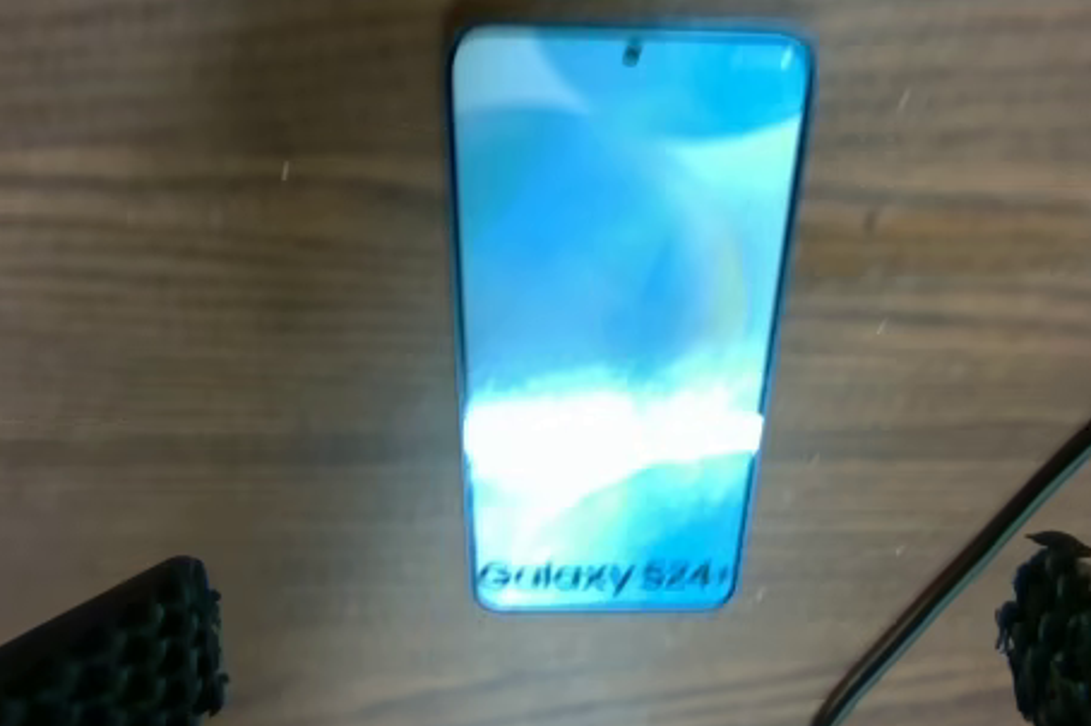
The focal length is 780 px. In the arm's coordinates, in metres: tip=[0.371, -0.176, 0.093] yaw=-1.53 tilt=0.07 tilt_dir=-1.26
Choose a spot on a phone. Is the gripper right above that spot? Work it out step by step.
Phone: pixel (628, 128)
Spot straight below the gripper: (561, 302)
Gap right in the picture ≈ 0.015 m
Gap up in the picture ≈ 0.039 m
Picture right, in the arm's axes = (cos(yaw), sin(yaw)) = (cos(-1.53), sin(-1.53)) = (0.041, -0.999)
Picture up, in the arm's axes = (-sin(yaw), cos(yaw)) = (0.999, 0.041)
Move = gap right × picture right + gap up × picture up = 0.015 × (0.041, -0.999) + 0.039 × (0.999, 0.041) = (0.040, -0.013) m
Target = tip + move = (0.371, -0.176) + (0.040, -0.013) = (0.411, -0.189) m
Distance to move = √(0.040² + (-0.013)²) = 0.042 m
Lined up (within 0.02 m)? 0.042 ≥ 0.02, so no
